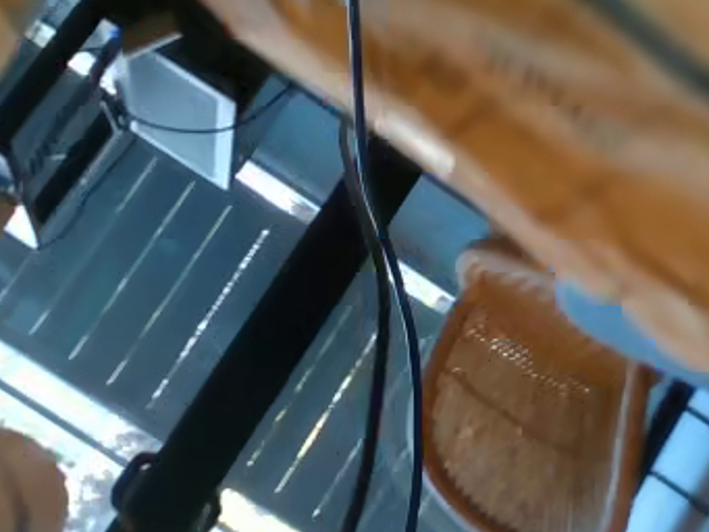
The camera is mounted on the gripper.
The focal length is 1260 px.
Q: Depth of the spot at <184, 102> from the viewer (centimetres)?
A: Approximately 210 cm.
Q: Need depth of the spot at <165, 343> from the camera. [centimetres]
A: Approximately 358 cm.
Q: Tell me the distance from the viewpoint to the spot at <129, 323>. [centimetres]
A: Approximately 356 cm.
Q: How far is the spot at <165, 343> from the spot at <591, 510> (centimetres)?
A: Approximately 142 cm.
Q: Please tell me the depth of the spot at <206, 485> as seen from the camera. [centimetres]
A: Approximately 263 cm.
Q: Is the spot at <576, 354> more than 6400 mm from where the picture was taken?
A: No.
